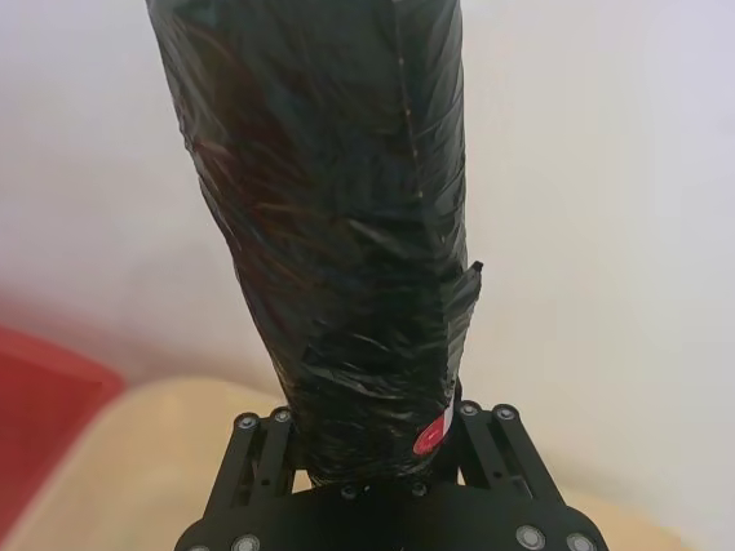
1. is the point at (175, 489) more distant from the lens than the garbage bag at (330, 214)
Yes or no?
Yes.
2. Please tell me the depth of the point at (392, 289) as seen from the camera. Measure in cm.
Roughly 8.7 centimeters from the viewpoint.
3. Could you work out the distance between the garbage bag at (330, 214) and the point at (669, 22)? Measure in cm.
They're about 16.5 centimeters apart.
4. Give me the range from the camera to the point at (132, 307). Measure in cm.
28.4 centimeters.
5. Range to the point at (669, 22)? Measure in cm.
It's 17.4 centimeters away.
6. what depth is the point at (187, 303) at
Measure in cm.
The point at (187, 303) sits about 27.7 centimeters away.
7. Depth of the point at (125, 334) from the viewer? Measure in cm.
It's roughly 29.5 centimeters from the lens.
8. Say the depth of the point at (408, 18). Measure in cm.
Roughly 6.2 centimeters.
